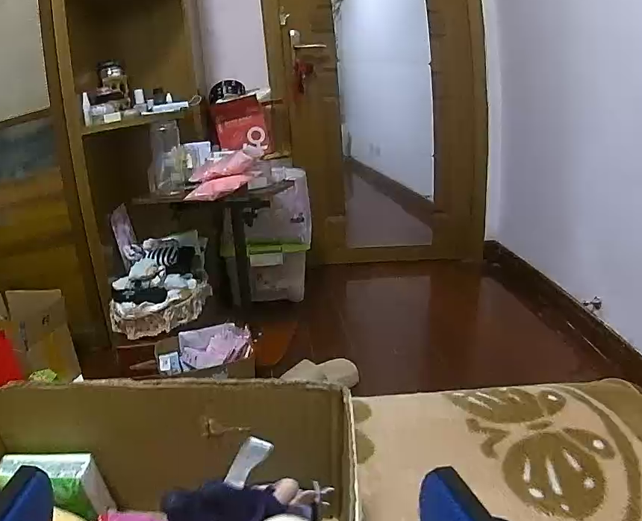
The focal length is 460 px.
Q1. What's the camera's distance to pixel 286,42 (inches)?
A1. Around 66.0 in

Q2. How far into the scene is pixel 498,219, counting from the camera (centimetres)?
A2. Around 202.1 cm

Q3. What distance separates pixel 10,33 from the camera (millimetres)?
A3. Around 982 mm

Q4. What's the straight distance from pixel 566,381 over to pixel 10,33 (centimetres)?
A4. Around 189.6 cm

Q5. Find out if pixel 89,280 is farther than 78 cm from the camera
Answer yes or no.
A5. Yes

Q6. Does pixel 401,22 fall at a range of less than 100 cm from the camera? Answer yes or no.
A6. No

